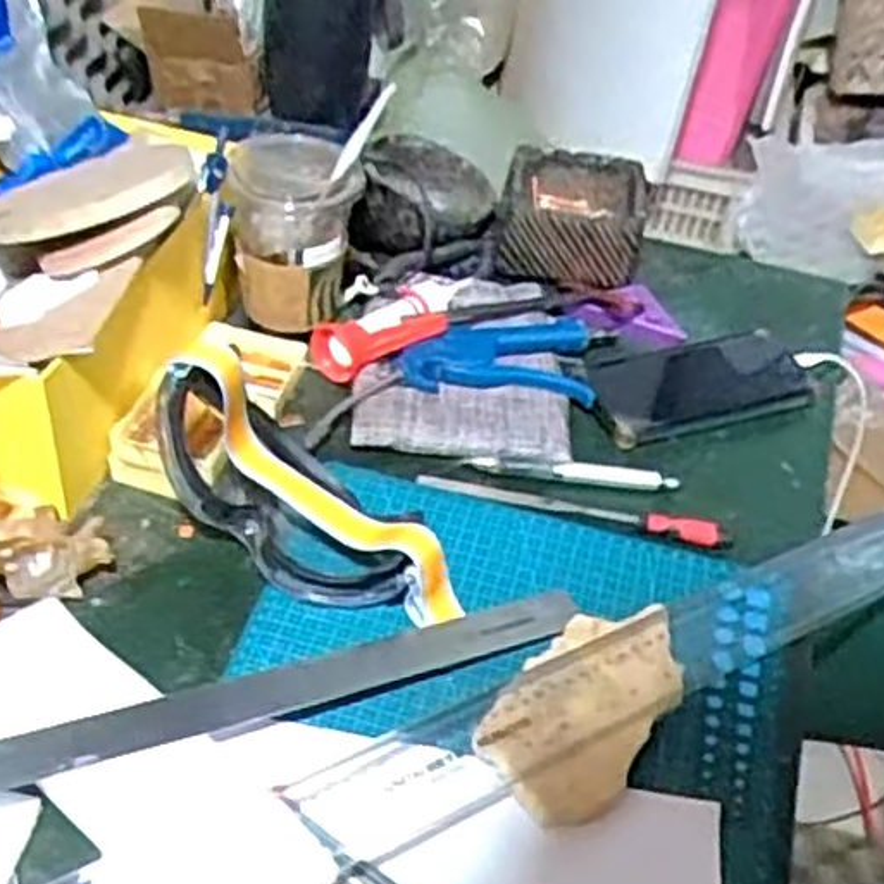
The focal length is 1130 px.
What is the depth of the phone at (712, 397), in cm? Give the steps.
Edge pixels: (604, 408), (797, 362)
Physical span parallel to the image plane: about 14.7 cm
Span in the image = sqrt((797 - 604)^2 + (408 - 362)^2) = 198 px
Distance from the camera = focal length * physical span / span in the image = 1130 * 14.7 / 198 = 83.9 cm
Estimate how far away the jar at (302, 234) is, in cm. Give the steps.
Edge pixels: (293, 134), (293, 336)
Physical span parallel to the image plane: about 14.6 cm
Span in the image = 336 - 134 = 202 px
Distance from the camera = focal length * physical span / span in the image = 1130 * 14.6 / 202 = 81.7 cm
